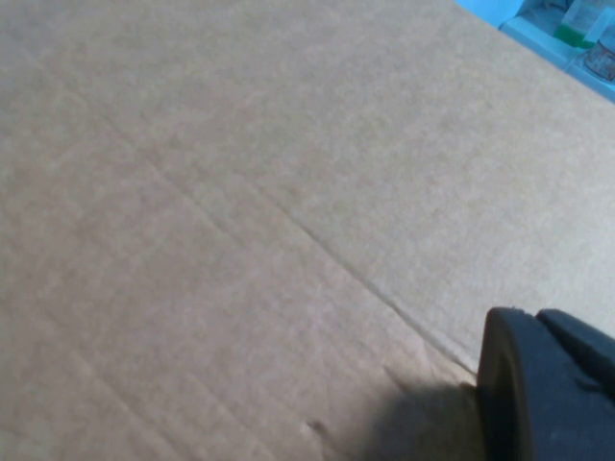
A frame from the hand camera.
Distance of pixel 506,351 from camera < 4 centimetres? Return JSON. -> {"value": false}
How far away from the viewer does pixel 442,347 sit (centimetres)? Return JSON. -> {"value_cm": 12.9}
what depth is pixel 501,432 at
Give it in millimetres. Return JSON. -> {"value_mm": 101}
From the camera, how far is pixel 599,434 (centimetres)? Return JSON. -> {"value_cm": 7.5}
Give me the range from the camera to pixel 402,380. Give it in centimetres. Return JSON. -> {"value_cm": 12.2}
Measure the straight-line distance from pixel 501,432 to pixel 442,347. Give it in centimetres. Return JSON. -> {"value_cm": 3.0}
